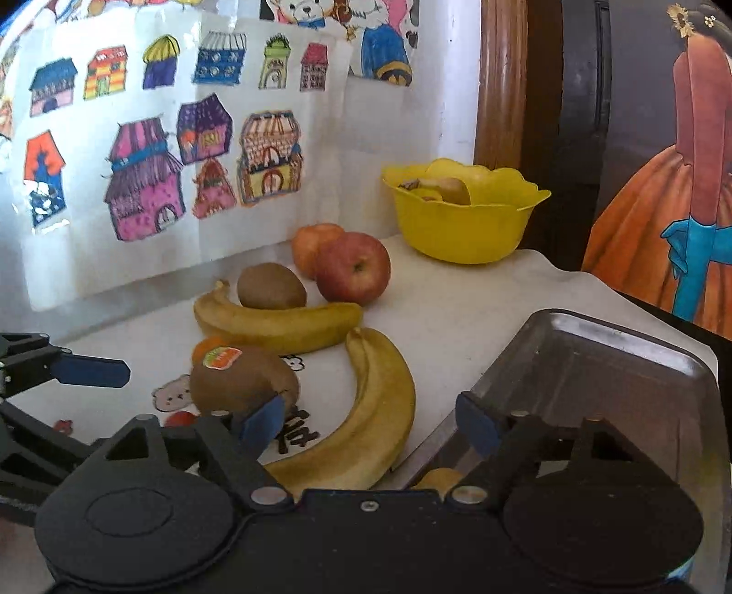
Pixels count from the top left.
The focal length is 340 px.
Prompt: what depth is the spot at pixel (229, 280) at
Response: 359 millimeters

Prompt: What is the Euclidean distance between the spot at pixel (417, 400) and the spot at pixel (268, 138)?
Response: 304 millimeters

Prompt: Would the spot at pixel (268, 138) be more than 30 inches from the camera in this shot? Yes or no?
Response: No

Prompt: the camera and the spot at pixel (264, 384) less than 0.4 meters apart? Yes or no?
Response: Yes

